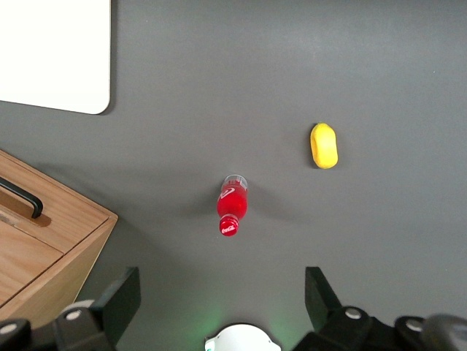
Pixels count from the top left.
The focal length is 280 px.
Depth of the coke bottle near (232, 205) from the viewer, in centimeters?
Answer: about 44.5 cm
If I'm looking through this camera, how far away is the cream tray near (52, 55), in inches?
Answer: about 20.4 in
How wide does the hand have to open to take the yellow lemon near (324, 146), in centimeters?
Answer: about 4.8 cm
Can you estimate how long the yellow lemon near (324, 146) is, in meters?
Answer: about 0.088 m
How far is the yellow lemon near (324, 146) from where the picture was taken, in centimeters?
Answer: about 50.5 cm
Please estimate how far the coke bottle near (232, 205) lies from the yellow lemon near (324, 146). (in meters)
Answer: about 0.201 m
